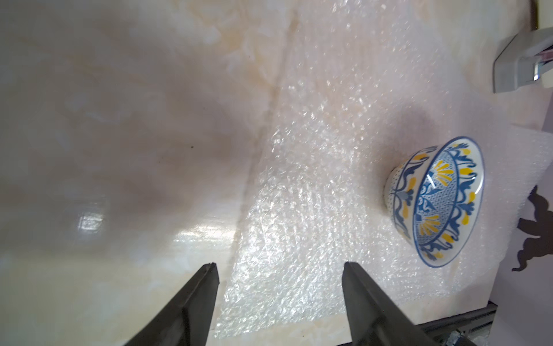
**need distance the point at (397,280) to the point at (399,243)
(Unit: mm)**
Around 51mm, point to point.

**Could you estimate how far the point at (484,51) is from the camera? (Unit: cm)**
That's 27.4cm.

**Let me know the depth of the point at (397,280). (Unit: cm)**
Roughly 25.4cm.

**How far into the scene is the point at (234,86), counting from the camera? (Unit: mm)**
Maybe 127mm.

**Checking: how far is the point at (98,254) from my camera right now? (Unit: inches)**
4.3in.

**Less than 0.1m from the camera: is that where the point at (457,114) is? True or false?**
false

